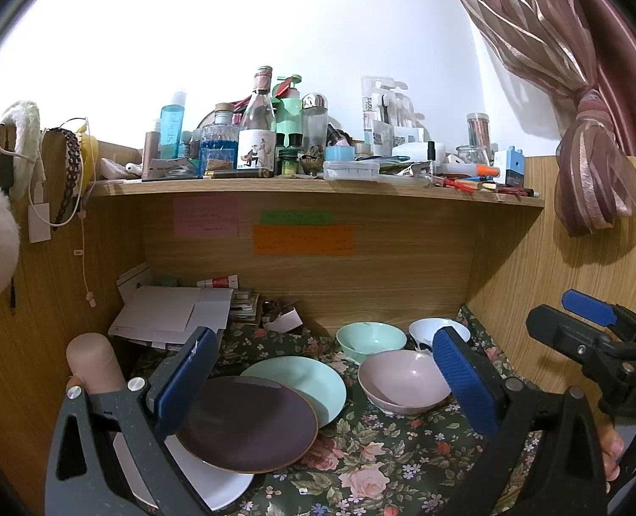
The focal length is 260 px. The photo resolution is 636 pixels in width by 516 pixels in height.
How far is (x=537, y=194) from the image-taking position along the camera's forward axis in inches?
12.84

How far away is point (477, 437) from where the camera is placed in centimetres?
25.0

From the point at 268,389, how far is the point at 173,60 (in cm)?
72.1

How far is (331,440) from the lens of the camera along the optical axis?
0.292 meters

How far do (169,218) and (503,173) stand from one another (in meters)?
0.678

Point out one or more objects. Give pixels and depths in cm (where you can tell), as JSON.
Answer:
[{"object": "white plate", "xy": [215, 485]}, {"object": "coloured notes", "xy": [302, 240], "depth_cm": 52.6}, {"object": "mint plate", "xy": [312, 382], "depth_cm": 42.2}, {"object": "dark plate", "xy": [247, 424], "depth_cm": 30.5}, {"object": "cluttered shelf", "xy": [317, 187], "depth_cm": 29.1}]

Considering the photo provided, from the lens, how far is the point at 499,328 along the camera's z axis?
17.66 inches

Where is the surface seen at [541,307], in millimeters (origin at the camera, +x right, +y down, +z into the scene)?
(113, 26, 93)

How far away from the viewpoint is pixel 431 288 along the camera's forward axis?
1.909 ft

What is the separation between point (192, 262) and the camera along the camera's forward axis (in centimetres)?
51.2

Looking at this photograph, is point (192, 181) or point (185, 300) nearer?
point (192, 181)

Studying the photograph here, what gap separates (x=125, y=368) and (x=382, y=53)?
0.832 metres

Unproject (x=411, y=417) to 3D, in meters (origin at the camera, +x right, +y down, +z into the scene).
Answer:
(0.141, 0.247, 0.326)

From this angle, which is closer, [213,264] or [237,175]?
[237,175]

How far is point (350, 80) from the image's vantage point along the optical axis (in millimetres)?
464

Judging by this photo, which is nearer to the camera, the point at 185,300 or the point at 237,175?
the point at 237,175

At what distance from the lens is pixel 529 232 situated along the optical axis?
1.220 feet

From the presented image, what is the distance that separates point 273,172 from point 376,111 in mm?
263
